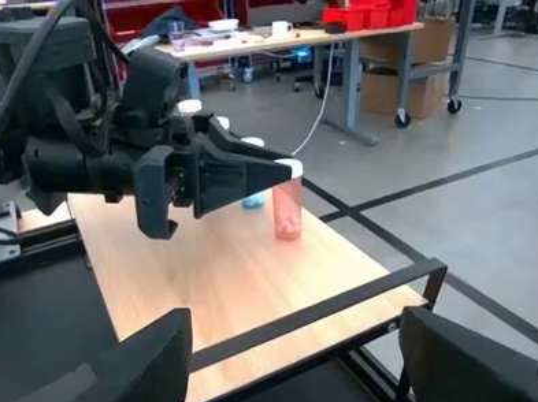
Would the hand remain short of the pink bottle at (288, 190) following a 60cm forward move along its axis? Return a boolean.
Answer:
false
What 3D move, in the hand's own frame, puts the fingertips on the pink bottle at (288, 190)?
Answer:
right: 1.7cm, down: 2.6cm and forward: 25.3cm
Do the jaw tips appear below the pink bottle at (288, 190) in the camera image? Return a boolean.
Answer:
true
